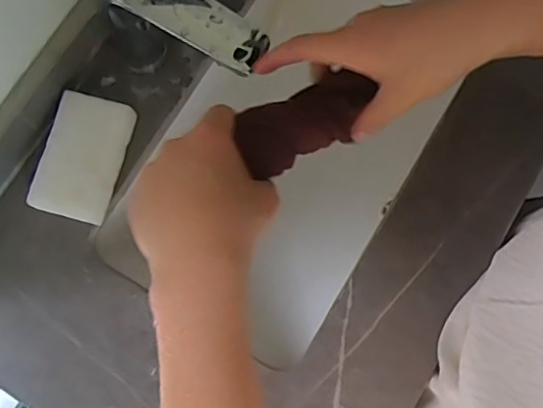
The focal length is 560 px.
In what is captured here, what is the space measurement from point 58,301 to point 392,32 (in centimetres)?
32.7

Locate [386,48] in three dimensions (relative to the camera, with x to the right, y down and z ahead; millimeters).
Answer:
(69, -94, 339)

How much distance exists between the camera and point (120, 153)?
18.84 inches

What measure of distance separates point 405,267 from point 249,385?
9.71 inches

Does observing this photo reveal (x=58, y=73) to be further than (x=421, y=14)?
Yes

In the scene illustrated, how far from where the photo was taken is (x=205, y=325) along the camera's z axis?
254 mm

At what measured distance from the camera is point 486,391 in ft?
0.91

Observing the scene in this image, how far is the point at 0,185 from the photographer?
47.4 centimetres

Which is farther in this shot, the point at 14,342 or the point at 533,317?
the point at 14,342

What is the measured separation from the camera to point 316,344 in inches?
17.90

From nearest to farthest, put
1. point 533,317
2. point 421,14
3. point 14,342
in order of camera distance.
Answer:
point 533,317
point 421,14
point 14,342

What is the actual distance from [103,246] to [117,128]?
0.10 meters

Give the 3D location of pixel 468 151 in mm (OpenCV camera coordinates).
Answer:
(169, -45, 483)

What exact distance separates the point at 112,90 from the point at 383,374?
0.34m

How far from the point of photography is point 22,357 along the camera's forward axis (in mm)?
446

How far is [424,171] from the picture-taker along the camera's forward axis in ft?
1.59

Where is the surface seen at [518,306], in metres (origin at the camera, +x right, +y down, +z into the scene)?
(0.138, 0.057, 0.315)

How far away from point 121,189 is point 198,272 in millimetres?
255

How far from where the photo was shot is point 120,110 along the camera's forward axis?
473mm

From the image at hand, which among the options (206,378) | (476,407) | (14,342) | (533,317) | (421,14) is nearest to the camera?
(206,378)

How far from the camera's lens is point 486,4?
0.32 meters

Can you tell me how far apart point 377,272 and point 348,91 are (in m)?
0.17

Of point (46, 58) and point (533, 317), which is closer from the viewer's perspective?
point (533, 317)
